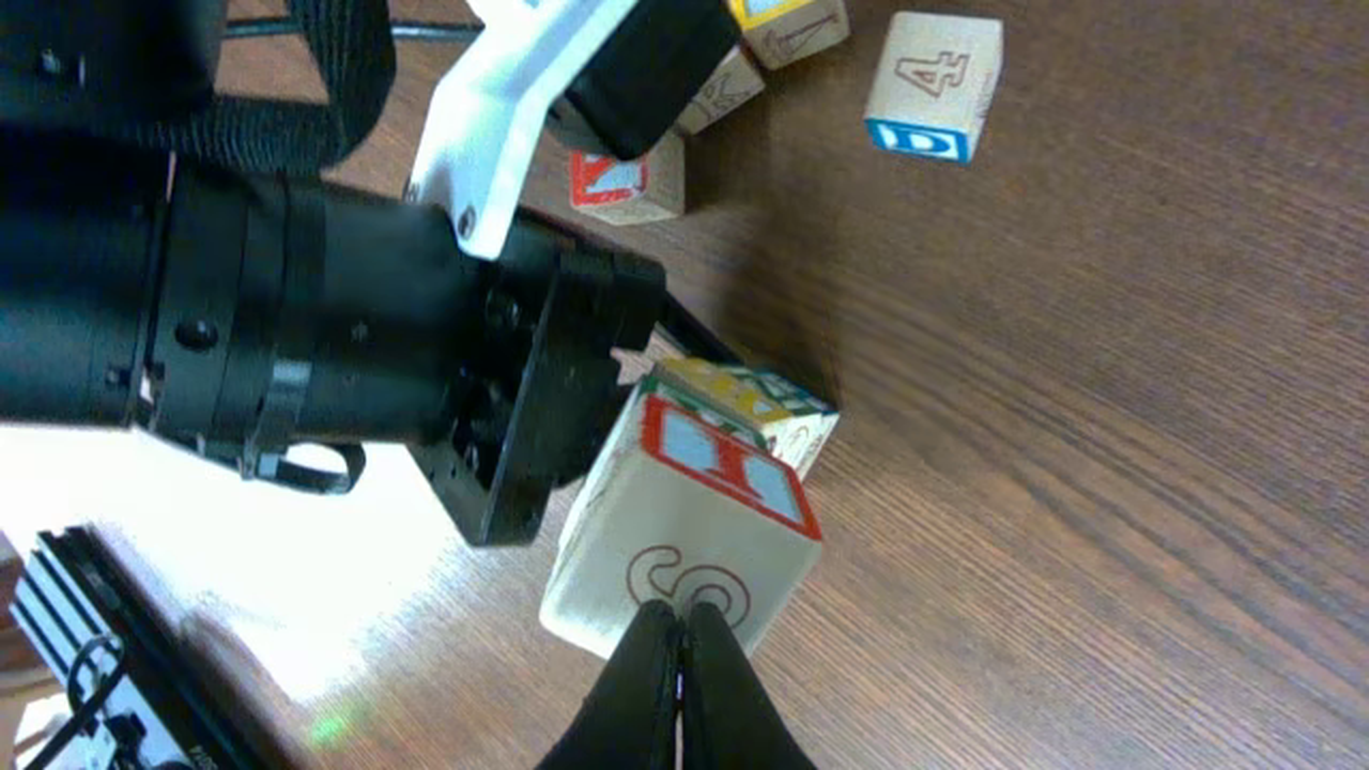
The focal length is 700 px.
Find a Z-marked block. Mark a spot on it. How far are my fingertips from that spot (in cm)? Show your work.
Where the fingertips would meet: pixel (677, 637), depth ~ 9.5 cm
Z-marked block: pixel (944, 50), depth ~ 19.0 cm
Ahead = object depth - fingertip depth = 19.0 - 9.5 = 9.5 cm
Right of the fingertips ~ 7.4 cm
Down from the fingertips ~ -12.7 cm
Distance = sqrt(ahead**2 + right**2 + down**2) = sqrt(9.5**2 + 7.4**2 + (-12.7)**2) = 17.5 cm
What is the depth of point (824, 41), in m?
0.228
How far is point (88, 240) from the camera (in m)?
0.111
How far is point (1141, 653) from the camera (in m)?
0.198
